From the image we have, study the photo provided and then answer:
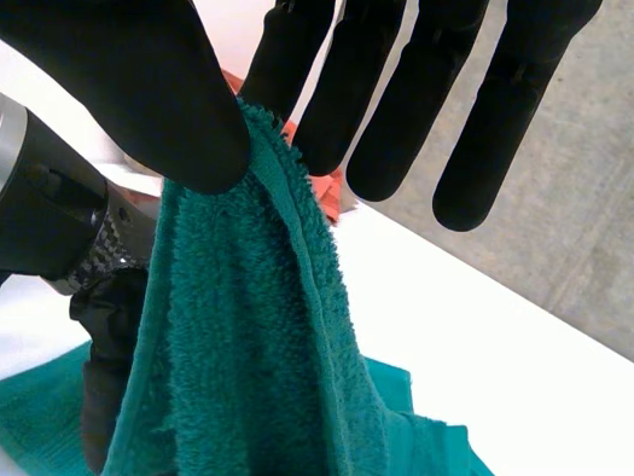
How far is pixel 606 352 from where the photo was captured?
0.661m

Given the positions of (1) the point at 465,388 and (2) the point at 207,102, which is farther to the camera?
(1) the point at 465,388

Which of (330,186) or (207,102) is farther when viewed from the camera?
(330,186)

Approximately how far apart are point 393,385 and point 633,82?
0.518m

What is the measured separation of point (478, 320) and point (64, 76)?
630mm

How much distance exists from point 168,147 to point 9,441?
31.4 centimetres

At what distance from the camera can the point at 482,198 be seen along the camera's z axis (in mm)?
120

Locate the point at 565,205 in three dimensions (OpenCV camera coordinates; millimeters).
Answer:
(365, -47, 697)

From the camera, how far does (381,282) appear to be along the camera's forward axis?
25.06 inches

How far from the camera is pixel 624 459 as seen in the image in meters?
0.474

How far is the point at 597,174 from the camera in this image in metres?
0.663

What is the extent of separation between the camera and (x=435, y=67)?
0.125 m

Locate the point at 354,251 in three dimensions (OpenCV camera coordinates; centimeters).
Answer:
(5.4, 2.0, 69.2)

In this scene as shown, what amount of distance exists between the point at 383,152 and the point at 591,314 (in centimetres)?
69.6

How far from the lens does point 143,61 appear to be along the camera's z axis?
62 mm

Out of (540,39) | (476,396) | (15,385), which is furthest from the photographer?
(476,396)

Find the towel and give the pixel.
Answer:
(244, 350)

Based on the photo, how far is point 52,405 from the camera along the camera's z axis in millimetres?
323
